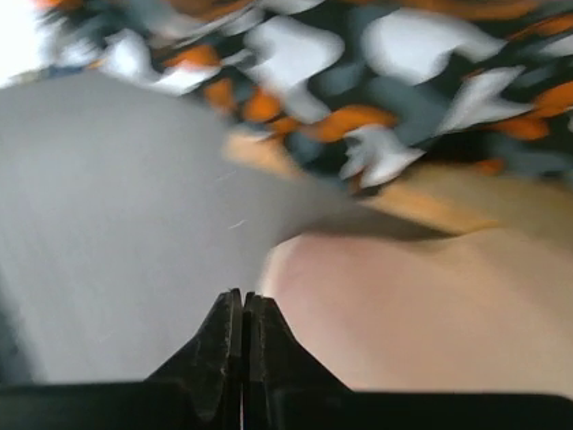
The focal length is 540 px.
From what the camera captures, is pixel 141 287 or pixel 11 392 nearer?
pixel 11 392

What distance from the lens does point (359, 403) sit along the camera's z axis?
3.4cm

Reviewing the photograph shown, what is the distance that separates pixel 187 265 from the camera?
37.9 centimetres

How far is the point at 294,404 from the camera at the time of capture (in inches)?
1.36

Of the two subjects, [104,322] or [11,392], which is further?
[104,322]

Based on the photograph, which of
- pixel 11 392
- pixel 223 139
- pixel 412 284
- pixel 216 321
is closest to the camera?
pixel 11 392

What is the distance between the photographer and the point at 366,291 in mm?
310

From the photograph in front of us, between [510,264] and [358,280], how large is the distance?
8.9 centimetres

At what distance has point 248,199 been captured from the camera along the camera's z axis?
0.38 m

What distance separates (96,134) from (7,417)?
1.139 feet

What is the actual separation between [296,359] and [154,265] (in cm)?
29.8

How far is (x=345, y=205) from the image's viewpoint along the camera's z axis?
1.259 ft

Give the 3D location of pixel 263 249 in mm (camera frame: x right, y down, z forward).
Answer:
(-16, 25, 383)

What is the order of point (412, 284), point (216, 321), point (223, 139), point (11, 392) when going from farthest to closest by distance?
point (223, 139), point (412, 284), point (216, 321), point (11, 392)

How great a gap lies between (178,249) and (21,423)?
1.148ft

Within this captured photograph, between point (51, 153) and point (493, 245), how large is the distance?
28.9 centimetres

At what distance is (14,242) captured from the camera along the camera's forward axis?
1.188ft

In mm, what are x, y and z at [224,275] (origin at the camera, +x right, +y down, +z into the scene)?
(-45, 44, 383)

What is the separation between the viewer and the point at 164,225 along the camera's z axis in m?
0.37

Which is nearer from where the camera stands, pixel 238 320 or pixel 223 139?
pixel 238 320

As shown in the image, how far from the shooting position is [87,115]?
35.1 cm

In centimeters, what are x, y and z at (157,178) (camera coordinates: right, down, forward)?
(-8.9, -2.5, 36.5)

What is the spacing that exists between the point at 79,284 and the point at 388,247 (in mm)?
216
